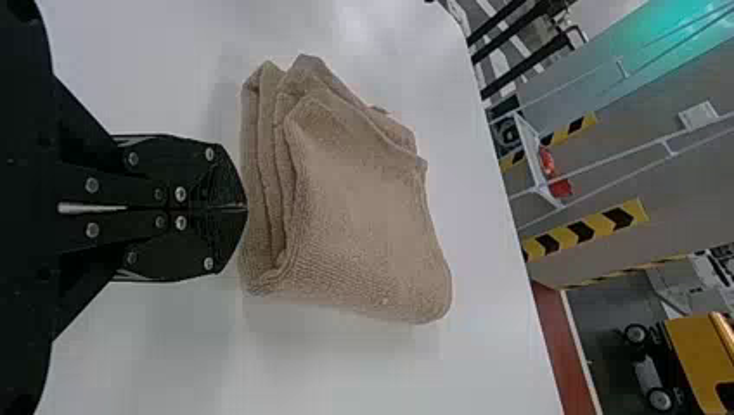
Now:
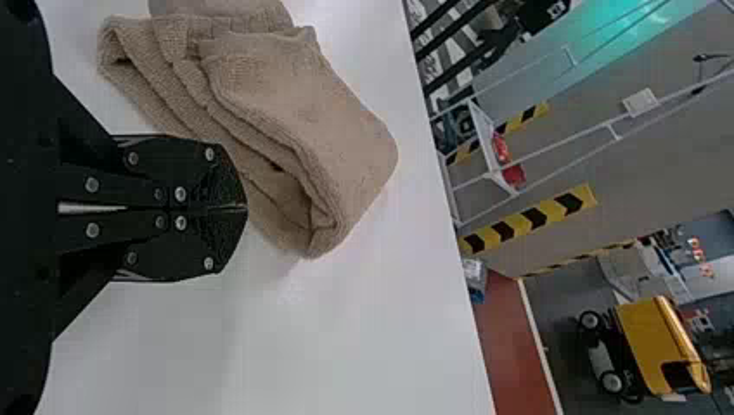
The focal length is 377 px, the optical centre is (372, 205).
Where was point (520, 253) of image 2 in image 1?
[564, 265]
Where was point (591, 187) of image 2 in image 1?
[642, 203]
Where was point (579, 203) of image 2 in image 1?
[628, 218]
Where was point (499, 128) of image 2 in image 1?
[545, 140]
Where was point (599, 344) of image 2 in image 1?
[646, 360]
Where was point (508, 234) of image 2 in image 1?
[552, 247]
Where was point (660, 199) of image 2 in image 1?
[718, 216]
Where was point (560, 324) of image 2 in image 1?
[603, 337]
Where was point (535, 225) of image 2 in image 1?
[582, 239]
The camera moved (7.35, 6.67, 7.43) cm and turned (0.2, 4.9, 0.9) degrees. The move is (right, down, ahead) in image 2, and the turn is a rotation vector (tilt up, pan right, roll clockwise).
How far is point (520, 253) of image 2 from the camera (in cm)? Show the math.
In image 1: (564, 265)
Lens distortion: small
Corrected for the turn = (564, 265) rotated by (-0.2, -4.9, -0.9) degrees = (526, 261)
Disparity in y = 261 - 253 = 8 px, too small to triangulate
Depth by eye: about 237.4 cm
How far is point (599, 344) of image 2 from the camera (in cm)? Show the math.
In image 1: (646, 360)
Lens distortion: small
Corrected for the turn = (646, 360) rotated by (-0.2, -4.9, -0.9) degrees = (602, 349)
Disparity in y = 349 - 344 = 5 px, too small to triangulate
Depth by eye: about 382.3 cm
